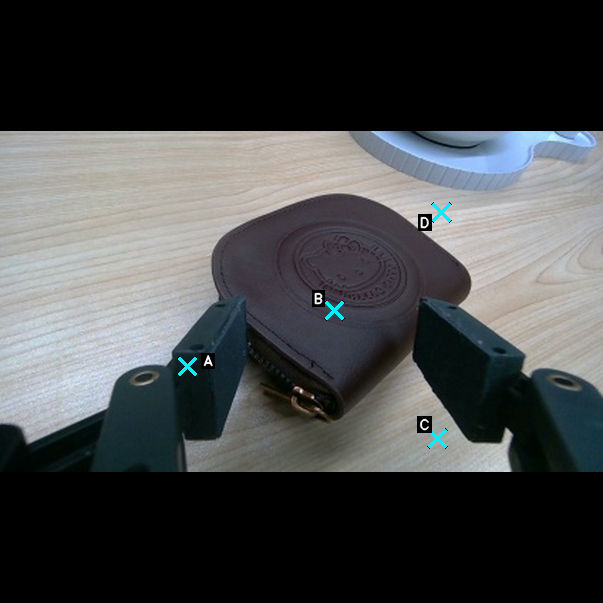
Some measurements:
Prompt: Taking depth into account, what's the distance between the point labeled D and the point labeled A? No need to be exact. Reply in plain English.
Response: The 3D distance between the point labeled D and the point labeled A comes to 212 millimetres.

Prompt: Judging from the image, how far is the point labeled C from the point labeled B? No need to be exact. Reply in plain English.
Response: The estimated distance from the point labeled B to the point labeled C is 70 millimetres.

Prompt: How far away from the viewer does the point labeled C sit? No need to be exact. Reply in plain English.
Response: The picture puts the point labeled C at a depth of 127 millimetres.

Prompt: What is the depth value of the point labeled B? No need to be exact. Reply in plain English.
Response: The z-distance from the camera to the point labeled B is 117 millimetres.

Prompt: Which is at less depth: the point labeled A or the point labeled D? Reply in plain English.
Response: Out of the point labeled A and the point labeled D, closest to the camera is the point labeled A.

